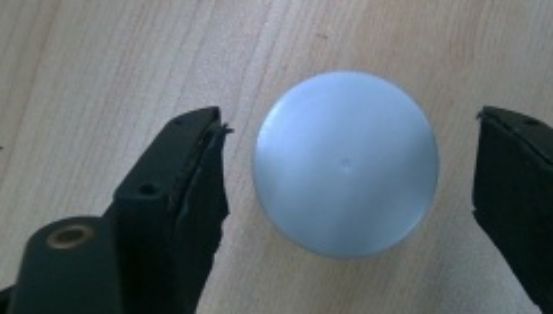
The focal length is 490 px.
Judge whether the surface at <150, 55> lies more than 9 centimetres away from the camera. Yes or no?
Yes

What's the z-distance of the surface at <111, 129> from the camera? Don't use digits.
Sixteen centimetres

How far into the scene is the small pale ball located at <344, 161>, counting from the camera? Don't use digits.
Eleven centimetres

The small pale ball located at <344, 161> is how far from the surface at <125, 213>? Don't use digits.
Five centimetres

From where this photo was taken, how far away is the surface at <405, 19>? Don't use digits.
Fifteen centimetres

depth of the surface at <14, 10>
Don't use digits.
Sixteen centimetres

